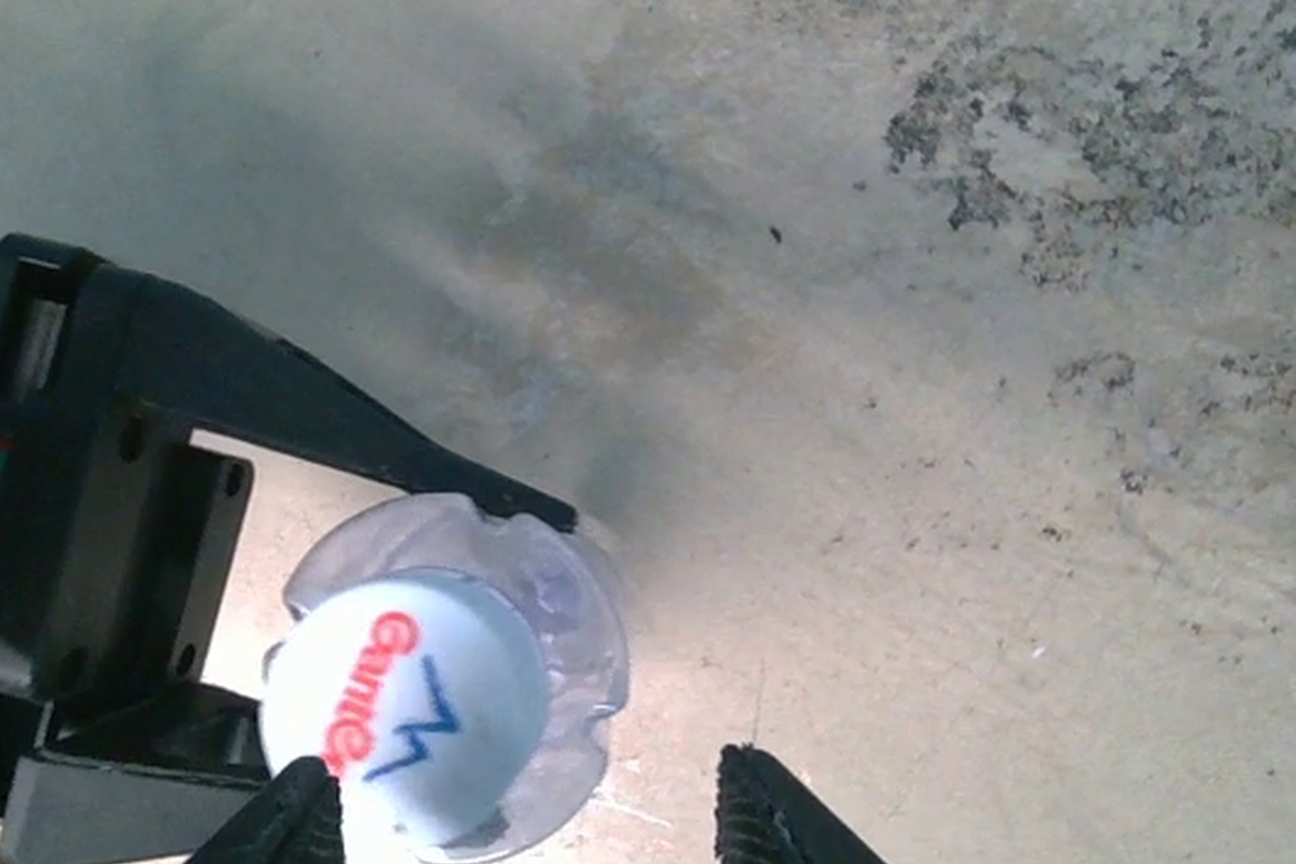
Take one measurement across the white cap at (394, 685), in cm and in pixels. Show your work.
Physical size ≈ 3.3 cm
Opposite edges: (293, 631), (529, 758)
Size in the image = √((529 - 293)² + (758 - 631)²) = 268 px
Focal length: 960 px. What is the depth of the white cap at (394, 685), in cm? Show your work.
Distance from the camera = focal length · physical size / size in the image = 960 · 3.3 / 268 = 11.8 cm
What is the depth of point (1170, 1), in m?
0.27
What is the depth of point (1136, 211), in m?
0.27
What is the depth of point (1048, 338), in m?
0.27
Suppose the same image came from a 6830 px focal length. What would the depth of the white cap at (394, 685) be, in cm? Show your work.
Distance from the camera = focal length · physical size / size in the image = 6830 · 3.3 / 268 = 84.1 cm
